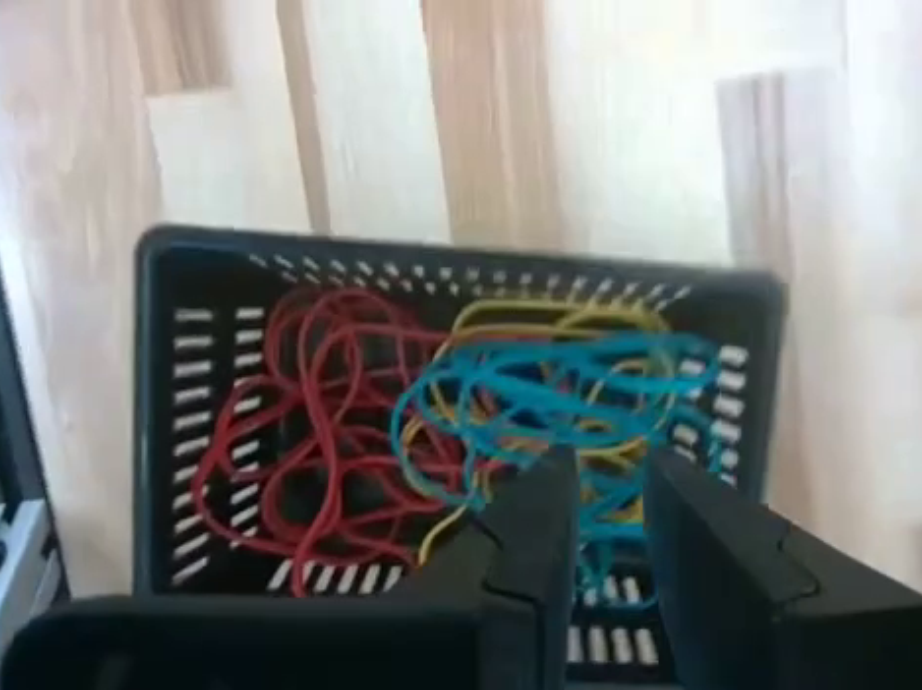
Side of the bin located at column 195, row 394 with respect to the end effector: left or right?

Looks like left.

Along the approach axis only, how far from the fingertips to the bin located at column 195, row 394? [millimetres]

60 mm ahead.

